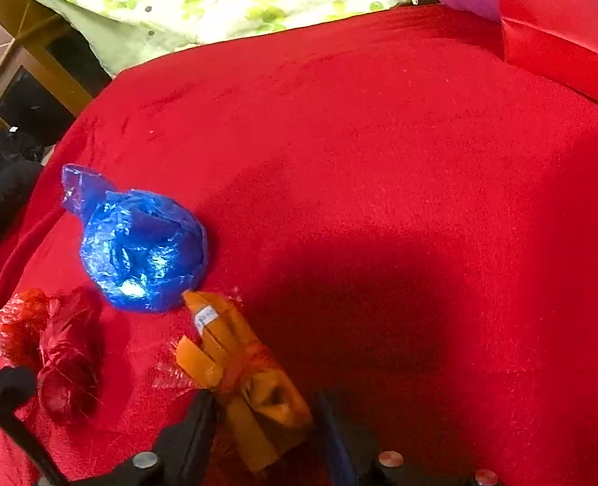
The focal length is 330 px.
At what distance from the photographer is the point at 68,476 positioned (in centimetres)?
13.3

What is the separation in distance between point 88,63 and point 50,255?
783 millimetres

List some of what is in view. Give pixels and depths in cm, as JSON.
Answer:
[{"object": "orange wrapper", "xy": [243, 383], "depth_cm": 10.1}]

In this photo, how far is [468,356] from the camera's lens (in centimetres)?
9.9

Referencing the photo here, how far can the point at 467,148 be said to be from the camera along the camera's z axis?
0.515 ft

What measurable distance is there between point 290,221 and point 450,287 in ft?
0.29

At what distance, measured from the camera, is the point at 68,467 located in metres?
0.14

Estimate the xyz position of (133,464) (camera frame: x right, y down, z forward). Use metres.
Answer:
(-0.041, 0.054, 0.060)

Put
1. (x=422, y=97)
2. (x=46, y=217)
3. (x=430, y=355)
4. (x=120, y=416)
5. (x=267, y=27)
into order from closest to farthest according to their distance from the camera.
(x=430, y=355) → (x=120, y=416) → (x=422, y=97) → (x=46, y=217) → (x=267, y=27)

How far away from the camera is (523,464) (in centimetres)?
6.8

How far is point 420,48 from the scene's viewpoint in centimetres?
24.9

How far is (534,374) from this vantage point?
8.5 cm

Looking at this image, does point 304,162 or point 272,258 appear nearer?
point 272,258

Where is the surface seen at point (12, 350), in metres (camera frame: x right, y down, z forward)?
(-0.260, 0.083, 0.203)

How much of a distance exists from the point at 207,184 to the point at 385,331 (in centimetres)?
18.3

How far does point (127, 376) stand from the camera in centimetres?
16.3

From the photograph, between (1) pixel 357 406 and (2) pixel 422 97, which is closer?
(1) pixel 357 406

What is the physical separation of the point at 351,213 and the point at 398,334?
6.7 centimetres
